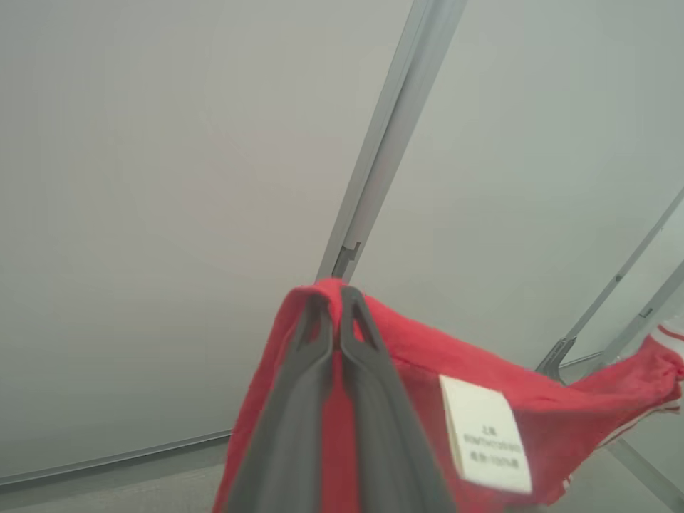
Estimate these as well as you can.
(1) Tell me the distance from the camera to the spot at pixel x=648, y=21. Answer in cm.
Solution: Approximately 52.1 cm
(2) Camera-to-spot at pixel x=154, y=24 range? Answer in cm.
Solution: Approximately 27.7 cm
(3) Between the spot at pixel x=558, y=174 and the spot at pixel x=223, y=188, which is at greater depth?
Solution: The spot at pixel x=558, y=174
